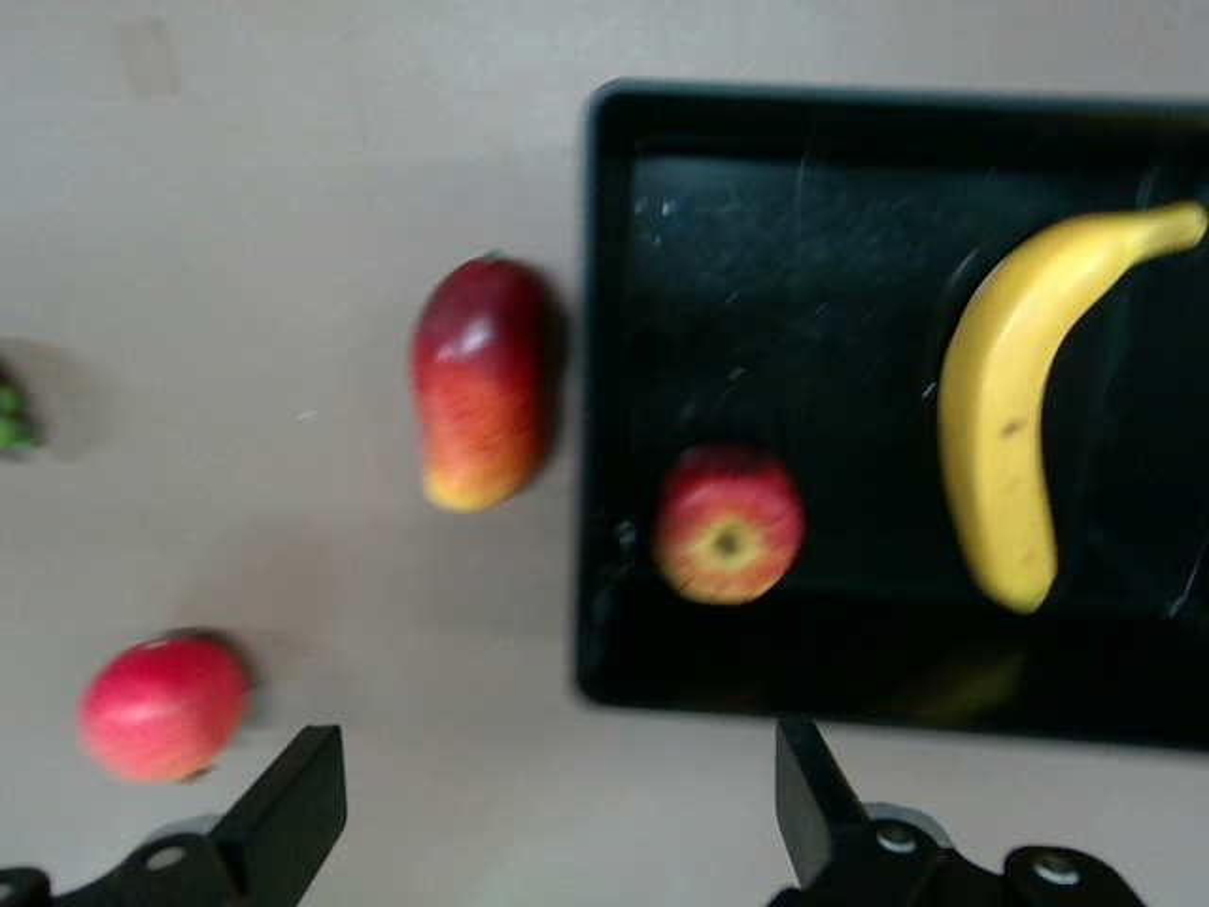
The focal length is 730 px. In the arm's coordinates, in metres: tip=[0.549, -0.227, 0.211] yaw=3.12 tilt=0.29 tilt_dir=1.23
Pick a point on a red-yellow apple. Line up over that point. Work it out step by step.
Red-yellow apple: pixel (728, 520)
Going straight down, the gripper lands at: (628, 428)
Gap right in the image ≈ 0.046 m
Gap up in the image ≈ -0.021 m
Image right, in the arm's axes = (cos(yaw), sin(yaw)) = (cos(3.12), sin(3.12)) = (-1.000, 0.022)
Image up, in the arm's axes = (-sin(yaw), cos(yaw)) = (-0.022, -1.000)
Move = gap right · image right + gap up · image up = 0.046 · (-1.000, 0.022) + (-0.021) · (-0.022, -1.000) = (-0.046, 0.022) m
Goal = tip + move = (0.549, -0.227) + (-0.046, 0.022) = (0.503, -0.205) m
Distance to move = √((-0.046)² + 0.022²) = 0.051 m
Lined up before the move (within 0.02 m)? 0.051 ≥ 0.02, so no
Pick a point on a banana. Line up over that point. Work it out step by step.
Banana: pixel (1051, 278)
Going straight down, the gripper lands at: (628, 428)
Gap right in the image ≈ 0.177 m
Gap up in the image ≈ 0.077 m
Image right, in the arm's axes = (cos(yaw), sin(yaw)) = (cos(3.12), sin(3.12)) = (-1.000, 0.022)
Image up, in the arm's axes = (-sin(yaw), cos(yaw)) = (-0.022, -1.000)
Move = gap right · image right + gap up · image up = 0.177 · (-1.000, 0.022) + 0.077 · (-0.022, -1.000) = (-0.179, -0.073) m
Goal = tip + move = (0.549, -0.227) + (-0.179, -0.073) = (0.370, -0.300) m
Distance to move = √((-0.179)² + (-0.073)²) = 0.193 m
Lined up before the move (within 0.02 m)? 0.193 ≥ 0.02, so no
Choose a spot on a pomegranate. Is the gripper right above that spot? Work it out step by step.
Pomegranate: pixel (161, 709)
Going straight down, the gripper lands at: (628, 428)
Gap right in the image ≈ -0.247 m
Gap up in the image ≈ -0.138 m
Image right, in the arm's axes = (cos(yaw), sin(yaw)) = (cos(3.12), sin(3.12)) = (-1.000, 0.022)
Image up, in the arm's axes = (-sin(yaw), cos(yaw)) = (-0.022, -1.000)
Move = gap right · image right + gap up · image up = -0.247 · (-1.000, 0.022) + (-0.138) · (-0.022, -1.000) = (0.250, 0.133) m
Goal = tip + move = (0.549, -0.227) + (0.250, 0.133) = (0.799, -0.094) m
Distance to move = √(0.250² + 0.133²) = 0.283 m
Lined up (within 0.02 m)? 0.283 ≥ 0.02, so no
